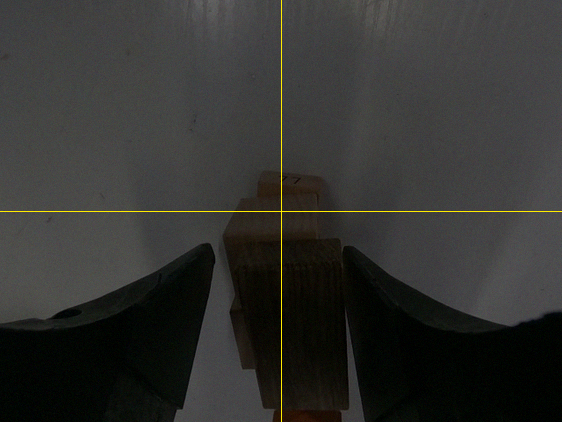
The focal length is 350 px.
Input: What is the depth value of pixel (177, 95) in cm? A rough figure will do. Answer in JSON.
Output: {"estimate_cm": 13}
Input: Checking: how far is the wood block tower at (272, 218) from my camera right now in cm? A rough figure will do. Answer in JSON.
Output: {"estimate_cm": 11}
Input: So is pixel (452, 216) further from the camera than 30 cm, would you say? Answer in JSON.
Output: {"estimate": false}
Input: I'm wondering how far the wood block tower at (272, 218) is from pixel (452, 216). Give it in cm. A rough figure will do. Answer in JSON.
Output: {"estimate_cm": 8}
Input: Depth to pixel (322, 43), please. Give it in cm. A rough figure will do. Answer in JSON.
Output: {"estimate_cm": 12}
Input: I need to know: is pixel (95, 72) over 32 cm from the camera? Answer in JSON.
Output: {"estimate": false}
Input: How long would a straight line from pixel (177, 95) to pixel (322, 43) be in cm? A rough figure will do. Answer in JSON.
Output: {"estimate_cm": 6}
